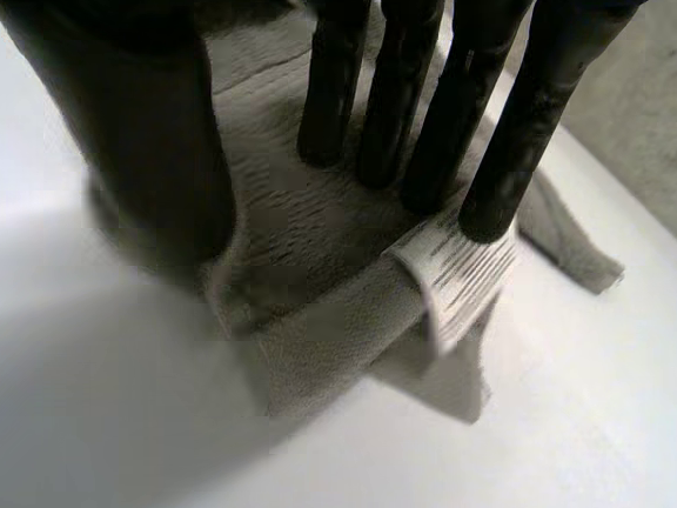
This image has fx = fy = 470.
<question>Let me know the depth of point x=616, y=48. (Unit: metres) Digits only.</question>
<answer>0.625</answer>
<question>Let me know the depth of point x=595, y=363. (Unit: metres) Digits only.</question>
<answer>0.396</answer>
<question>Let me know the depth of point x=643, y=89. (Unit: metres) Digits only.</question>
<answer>0.615</answer>
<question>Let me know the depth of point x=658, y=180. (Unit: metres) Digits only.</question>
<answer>0.623</answer>
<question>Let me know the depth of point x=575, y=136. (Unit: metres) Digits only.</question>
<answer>0.677</answer>
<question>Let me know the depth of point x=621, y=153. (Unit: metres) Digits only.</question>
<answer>0.646</answer>
